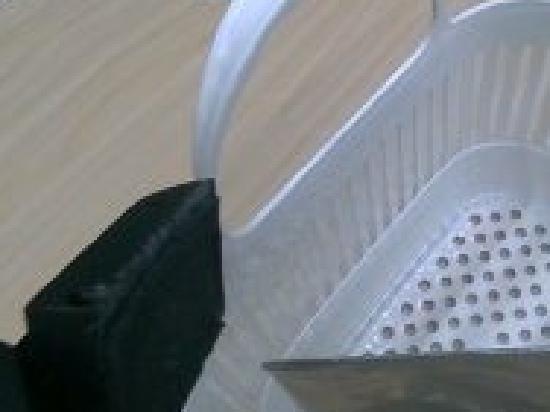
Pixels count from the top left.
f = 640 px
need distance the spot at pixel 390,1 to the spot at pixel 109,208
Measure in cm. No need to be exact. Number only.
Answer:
17
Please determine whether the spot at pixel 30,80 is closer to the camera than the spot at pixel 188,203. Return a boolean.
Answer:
false
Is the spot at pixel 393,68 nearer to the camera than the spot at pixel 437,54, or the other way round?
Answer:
spot at pixel 437,54
